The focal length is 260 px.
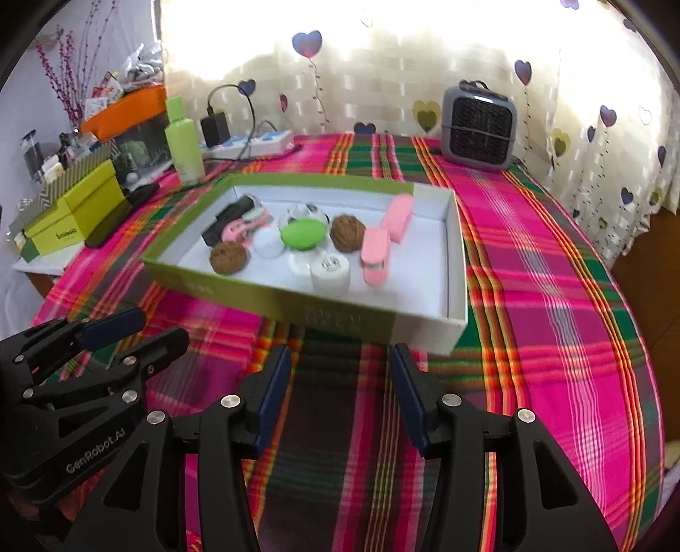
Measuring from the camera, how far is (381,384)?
5.38 inches

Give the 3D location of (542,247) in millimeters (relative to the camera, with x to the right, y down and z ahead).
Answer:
(212, -39, 208)

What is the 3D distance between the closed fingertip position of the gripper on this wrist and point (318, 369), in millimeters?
23

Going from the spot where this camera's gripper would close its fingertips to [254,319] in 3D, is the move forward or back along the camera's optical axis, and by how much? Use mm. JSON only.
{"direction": "forward", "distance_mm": 42}

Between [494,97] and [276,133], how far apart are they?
0.380 meters

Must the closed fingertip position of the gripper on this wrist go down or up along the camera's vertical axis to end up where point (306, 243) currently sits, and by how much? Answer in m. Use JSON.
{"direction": "up", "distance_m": 0.065}

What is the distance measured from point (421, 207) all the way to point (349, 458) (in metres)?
0.214

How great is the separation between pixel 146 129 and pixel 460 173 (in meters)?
0.661

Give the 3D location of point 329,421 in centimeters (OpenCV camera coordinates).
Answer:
(-0.4, 7.1, 12.5)

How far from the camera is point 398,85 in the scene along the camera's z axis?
41.0cm

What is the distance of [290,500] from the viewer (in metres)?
0.094

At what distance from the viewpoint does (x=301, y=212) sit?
21.7 cm

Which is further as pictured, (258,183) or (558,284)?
(258,183)

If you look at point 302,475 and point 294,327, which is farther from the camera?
point 294,327

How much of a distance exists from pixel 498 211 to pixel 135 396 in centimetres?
34.6

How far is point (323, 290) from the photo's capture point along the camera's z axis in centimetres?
17.7

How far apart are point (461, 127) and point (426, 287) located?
28.5 centimetres

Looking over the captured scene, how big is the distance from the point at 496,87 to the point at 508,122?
0.732 feet

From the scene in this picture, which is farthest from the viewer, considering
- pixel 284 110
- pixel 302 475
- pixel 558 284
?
pixel 284 110

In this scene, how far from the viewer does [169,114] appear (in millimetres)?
271

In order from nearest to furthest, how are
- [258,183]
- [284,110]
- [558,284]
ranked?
[558,284] → [258,183] → [284,110]

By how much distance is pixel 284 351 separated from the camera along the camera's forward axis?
0.109 m

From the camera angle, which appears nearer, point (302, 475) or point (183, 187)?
point (302, 475)

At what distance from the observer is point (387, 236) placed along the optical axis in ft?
0.611

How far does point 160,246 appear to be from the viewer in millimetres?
193

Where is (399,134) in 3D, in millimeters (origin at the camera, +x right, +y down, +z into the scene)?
(135, -329, 491)

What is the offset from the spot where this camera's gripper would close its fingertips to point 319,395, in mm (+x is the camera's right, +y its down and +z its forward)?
(-11, 24, 5)
